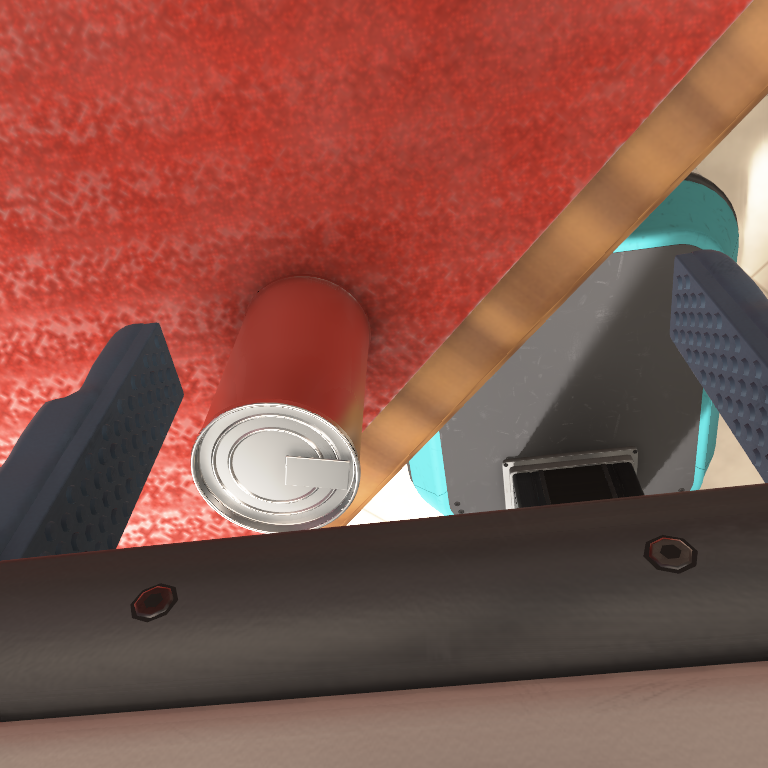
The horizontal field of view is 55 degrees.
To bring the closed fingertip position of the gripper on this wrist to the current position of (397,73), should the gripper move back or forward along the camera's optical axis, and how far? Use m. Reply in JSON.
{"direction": "forward", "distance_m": 0.138}

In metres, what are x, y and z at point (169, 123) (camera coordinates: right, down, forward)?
(-0.092, -0.111, 0.314)

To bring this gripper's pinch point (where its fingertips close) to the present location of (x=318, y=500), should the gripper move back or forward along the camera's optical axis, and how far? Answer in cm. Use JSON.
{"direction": "forward", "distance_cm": 12.3}

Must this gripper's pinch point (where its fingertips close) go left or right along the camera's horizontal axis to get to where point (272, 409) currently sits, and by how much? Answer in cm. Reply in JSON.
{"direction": "left", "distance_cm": 4.7}

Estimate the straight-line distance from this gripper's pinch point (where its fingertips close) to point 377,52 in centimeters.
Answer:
18.1

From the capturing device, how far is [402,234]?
1.110ft

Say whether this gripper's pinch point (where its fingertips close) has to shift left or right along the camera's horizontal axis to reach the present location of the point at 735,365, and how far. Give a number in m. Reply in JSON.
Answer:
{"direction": "right", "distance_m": 0.054}

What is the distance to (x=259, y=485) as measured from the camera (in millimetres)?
283

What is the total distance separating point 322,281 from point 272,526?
119 millimetres

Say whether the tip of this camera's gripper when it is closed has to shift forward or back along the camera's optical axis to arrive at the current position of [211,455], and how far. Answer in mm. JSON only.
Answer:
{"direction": "forward", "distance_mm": 112}

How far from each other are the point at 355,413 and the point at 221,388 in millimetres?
53

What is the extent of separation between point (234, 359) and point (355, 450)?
0.069m

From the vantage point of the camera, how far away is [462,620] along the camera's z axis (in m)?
0.066

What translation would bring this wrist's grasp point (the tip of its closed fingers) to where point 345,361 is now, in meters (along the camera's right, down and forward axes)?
(-0.023, 0.003, 0.141)

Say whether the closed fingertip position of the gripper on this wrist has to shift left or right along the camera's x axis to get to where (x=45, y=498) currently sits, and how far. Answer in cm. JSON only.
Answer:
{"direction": "left", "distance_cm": 5.9}

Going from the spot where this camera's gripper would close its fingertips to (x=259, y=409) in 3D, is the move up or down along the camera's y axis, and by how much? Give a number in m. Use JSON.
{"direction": "down", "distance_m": 0.022}

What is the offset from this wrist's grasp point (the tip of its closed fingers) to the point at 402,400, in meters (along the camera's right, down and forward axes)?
(0.003, 0.021, 0.232)

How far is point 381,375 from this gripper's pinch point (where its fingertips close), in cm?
21.7

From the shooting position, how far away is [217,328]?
36.7 centimetres

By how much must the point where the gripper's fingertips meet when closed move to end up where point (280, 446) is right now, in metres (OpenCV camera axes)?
(-0.045, 0.036, 0.109)
